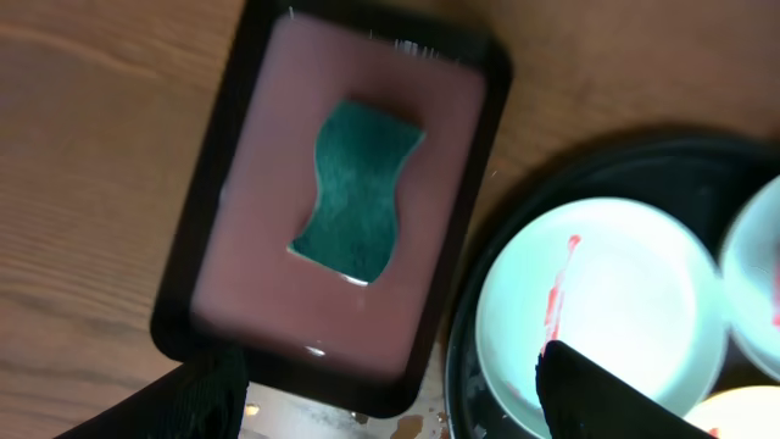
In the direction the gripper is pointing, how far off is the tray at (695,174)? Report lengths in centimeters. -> 21.8cm.
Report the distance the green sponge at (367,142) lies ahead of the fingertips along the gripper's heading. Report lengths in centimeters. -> 19.7cm.
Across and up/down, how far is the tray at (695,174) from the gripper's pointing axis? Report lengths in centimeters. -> Right 23.4cm, down 3.0cm.
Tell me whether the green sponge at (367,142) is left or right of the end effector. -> Left.
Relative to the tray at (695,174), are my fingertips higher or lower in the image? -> Lower.
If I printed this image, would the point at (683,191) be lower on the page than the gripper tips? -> No.
